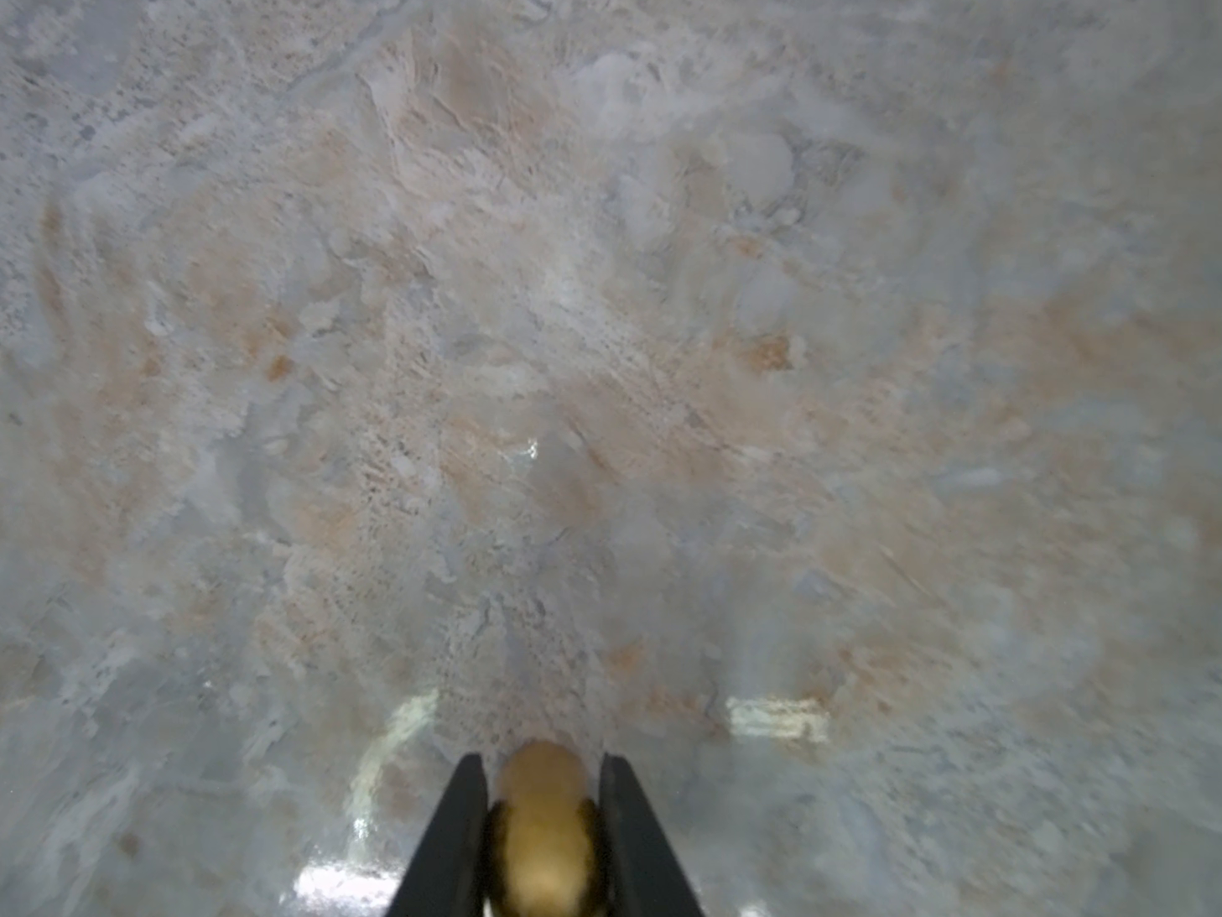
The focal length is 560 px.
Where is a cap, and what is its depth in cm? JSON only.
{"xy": [543, 849], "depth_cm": 7.5}
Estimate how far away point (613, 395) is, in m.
0.107
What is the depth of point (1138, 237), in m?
0.102
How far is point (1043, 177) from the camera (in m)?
0.103
